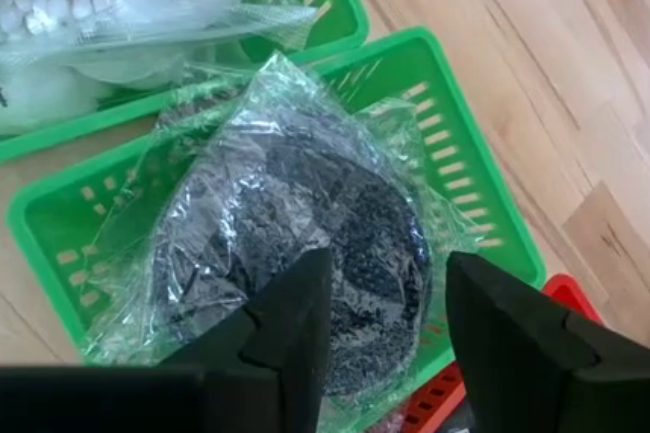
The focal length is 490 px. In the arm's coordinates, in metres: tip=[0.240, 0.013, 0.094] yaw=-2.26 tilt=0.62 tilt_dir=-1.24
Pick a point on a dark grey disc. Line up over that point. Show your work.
Dark grey disc: pixel (297, 224)
Where the gripper would land: (275, 263)
Gap right in the picture ≈ -0.010 m, after correcting for the viewing angle (in raw pixels, the point is right of the landing spot)
Gap up in the picture ≈ 0.011 m
Picture right, in the arm's axes = (cos(yaw), sin(yaw)) = (cos(-2.26), sin(-2.26)) = (-0.636, -0.772)
Picture up, in the arm's axes = (-sin(yaw), cos(yaw)) = (0.772, -0.636)
Move = gap right * picture right + gap up * picture up = -0.010 * (-0.636, -0.772) + 0.011 * (0.772, -0.636) = (0.015, 0.001) m
Target = tip + move = (0.240, 0.013) + (0.015, 0.001) = (0.255, 0.014) m
Distance to move = sqrt(0.015^2 + 0.001^2) = 0.015 m
Lined up before moving (within 0.02 m)? 0.015 < 0.02, so yes
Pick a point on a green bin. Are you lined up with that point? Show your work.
Green bin: pixel (56, 235)
Where the gripper would land: (275, 263)
Gap right in the picture ≈ -0.075 m
Gap up in the picture ≈ 0.007 m
Picture right, in the arm's axes = (cos(yaw), sin(yaw)) = (cos(-2.26), sin(-2.26)) = (-0.636, -0.772)
Picture up, in the arm's axes = (-sin(yaw), cos(yaw)) = (0.772, -0.636)
Move = gap right * picture right + gap up * picture up = -0.075 * (-0.636, -0.772) + 0.007 * (0.772, -0.636) = (0.053, 0.053) m
Target = tip + move = (0.240, 0.013) + (0.053, 0.053) = (0.293, 0.066) m
Distance to move = sqrt(0.053^2 + 0.053^2) = 0.075 m
Lined up (within 0.02 m)? 0.075 >= 0.02, so no
